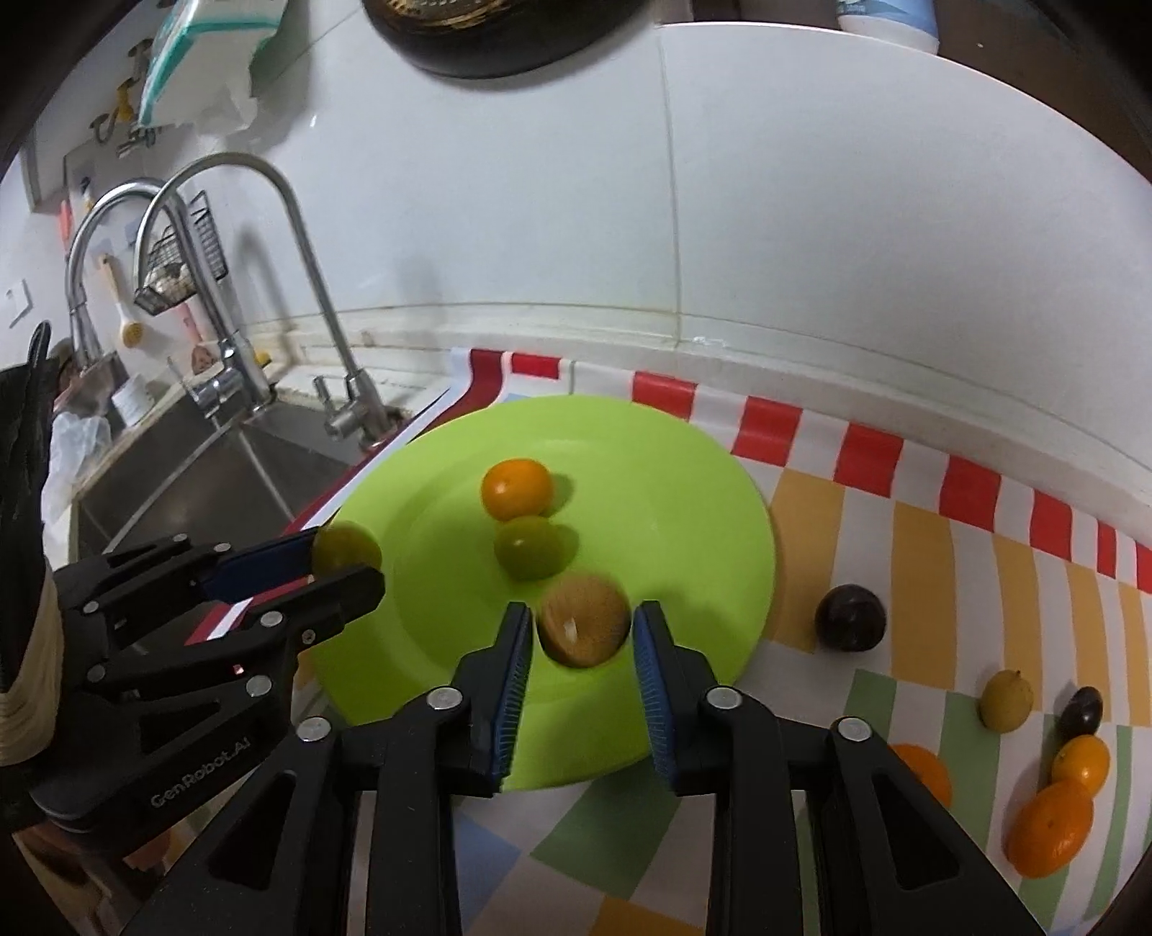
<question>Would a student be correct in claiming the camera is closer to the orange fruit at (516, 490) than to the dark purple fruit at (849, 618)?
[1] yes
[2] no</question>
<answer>2</answer>
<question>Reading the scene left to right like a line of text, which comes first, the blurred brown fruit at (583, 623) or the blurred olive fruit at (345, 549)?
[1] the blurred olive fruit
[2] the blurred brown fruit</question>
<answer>1</answer>
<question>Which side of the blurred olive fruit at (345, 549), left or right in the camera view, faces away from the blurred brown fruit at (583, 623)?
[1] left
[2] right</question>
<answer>1</answer>
